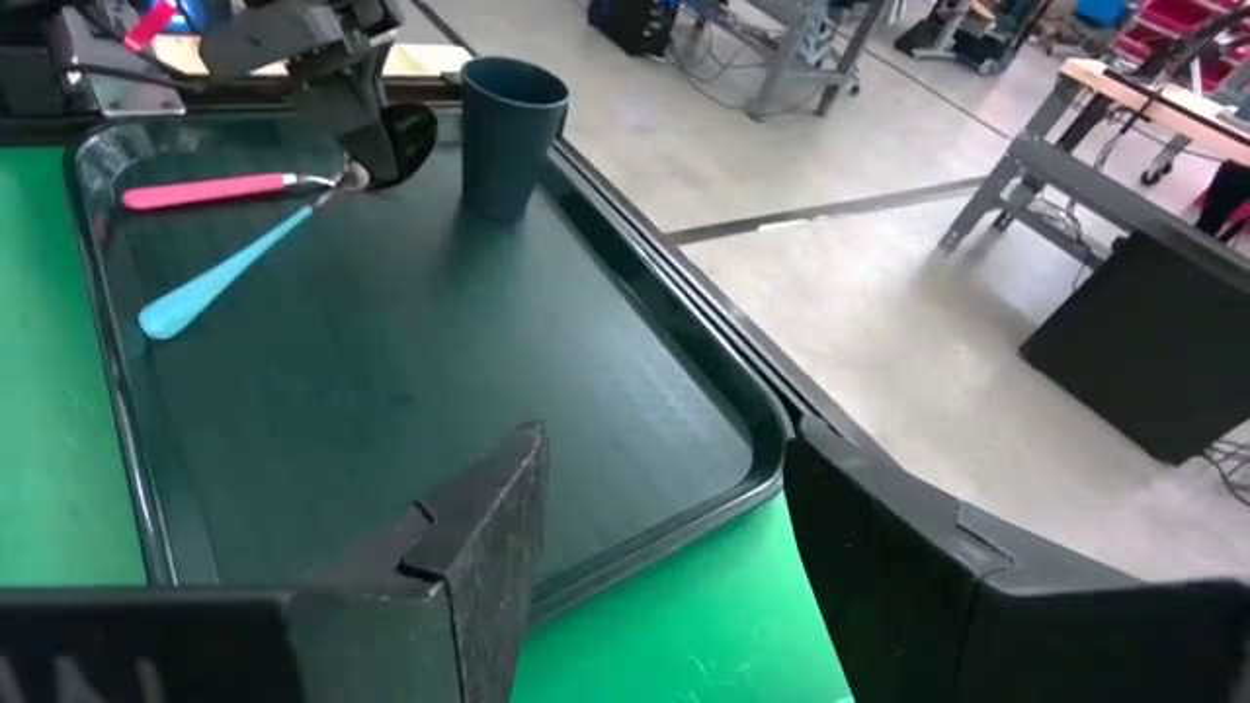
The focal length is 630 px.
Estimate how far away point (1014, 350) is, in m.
2.381
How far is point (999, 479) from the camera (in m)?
1.825
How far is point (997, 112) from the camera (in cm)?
482.2
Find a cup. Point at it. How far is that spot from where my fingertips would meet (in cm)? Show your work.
Where the fingertips would meet: pixel (682, 457), depth ≈ 10.9 cm
Cup: pixel (518, 106), depth ≈ 45.4 cm
Forward = object depth - fingertip depth = 45.4 - 10.9 = 34.5 cm
Right of the fingertips ≈ -8.4 cm
Down from the fingertips ≈ -19.3 cm
Distance = √(forward² + right² + down²) = √(34.5² + (-8.4)² + (-19.3)²) = 40.4 cm
